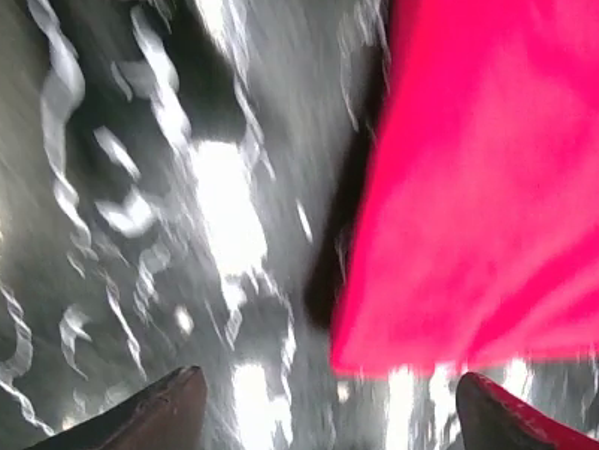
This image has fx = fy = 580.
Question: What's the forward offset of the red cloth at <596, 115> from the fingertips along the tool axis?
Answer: 4.7 inches

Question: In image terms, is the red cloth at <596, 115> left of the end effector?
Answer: no

